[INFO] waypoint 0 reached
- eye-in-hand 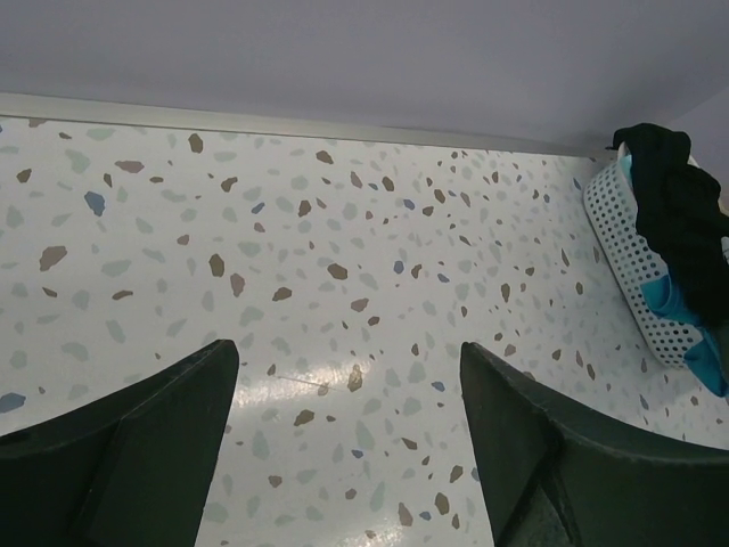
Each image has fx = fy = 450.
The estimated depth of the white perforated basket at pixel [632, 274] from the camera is 61cm.
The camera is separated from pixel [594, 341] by 58cm.
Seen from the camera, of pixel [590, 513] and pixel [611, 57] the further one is pixel [611, 57].
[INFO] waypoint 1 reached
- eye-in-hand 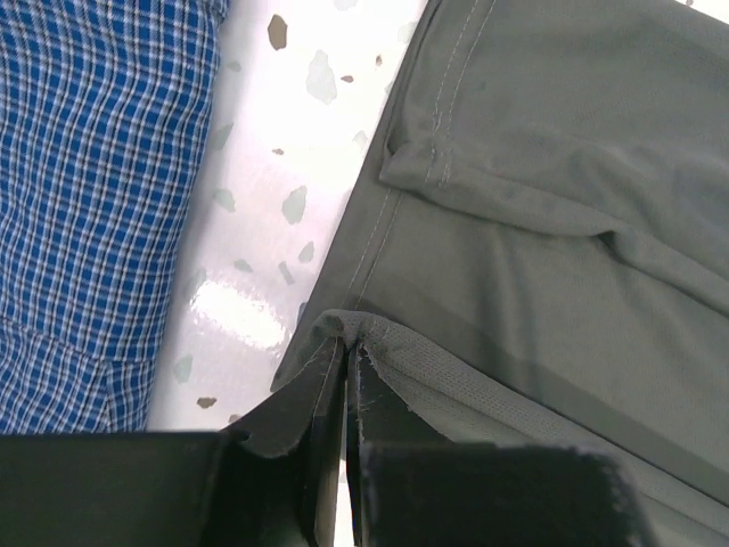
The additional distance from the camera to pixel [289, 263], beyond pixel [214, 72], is 3cm.
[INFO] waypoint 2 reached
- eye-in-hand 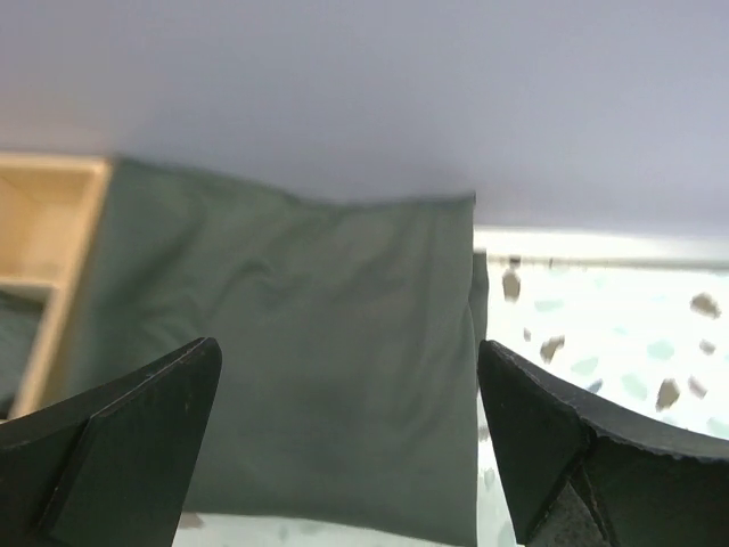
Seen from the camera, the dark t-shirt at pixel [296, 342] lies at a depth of 26cm.
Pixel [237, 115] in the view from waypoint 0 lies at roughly 44cm from the camera.
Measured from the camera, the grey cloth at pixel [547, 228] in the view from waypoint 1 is 18cm away.
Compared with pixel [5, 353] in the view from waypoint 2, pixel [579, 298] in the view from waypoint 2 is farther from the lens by 6cm.
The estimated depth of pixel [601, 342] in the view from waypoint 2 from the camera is 28cm.
